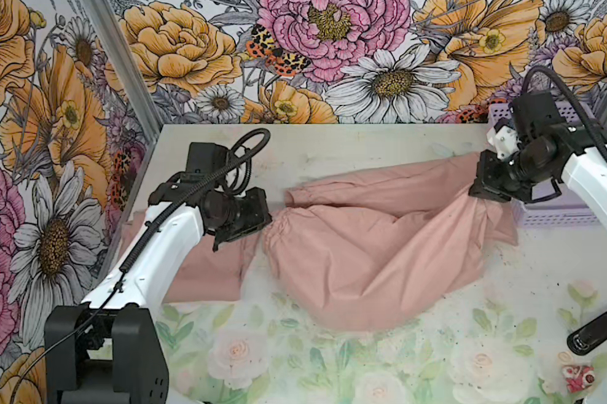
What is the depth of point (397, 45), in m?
1.086
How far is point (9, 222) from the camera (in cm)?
75.7
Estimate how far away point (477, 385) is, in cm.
83.1
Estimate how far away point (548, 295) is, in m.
0.945
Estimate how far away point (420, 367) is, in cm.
85.3
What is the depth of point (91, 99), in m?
0.991
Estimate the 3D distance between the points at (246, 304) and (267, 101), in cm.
53.3
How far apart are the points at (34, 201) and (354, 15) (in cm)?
71.5
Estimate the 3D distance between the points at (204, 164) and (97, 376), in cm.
31.6
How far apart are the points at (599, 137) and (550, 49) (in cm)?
58.1
